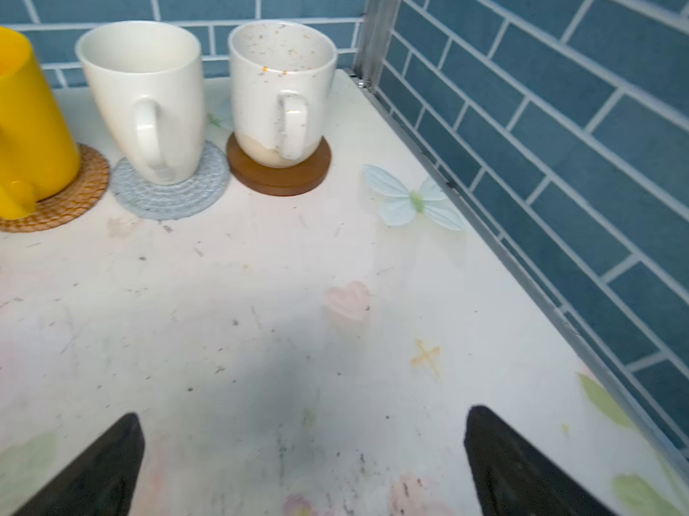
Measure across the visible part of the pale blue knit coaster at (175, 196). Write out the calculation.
Physical size ≈ 10.2 cm
Opposite edges: (115, 196), (229, 172)
Size in the image = √((229 − 115)² + (196 − 172)²) = 116 px
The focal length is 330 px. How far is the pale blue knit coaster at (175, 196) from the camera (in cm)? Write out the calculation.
Depth = focal length × physical size ÷ size in the image = 330 × 10.2 ÷ 116 = 29.0 cm
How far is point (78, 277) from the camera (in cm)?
24.3
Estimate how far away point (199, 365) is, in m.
0.217
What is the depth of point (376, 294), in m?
0.266
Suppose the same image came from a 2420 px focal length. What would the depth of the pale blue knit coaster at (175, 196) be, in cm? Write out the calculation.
Depth = focal length × physical size ÷ size in the image = 2420 × 10.2 ÷ 116 = 212.8 cm
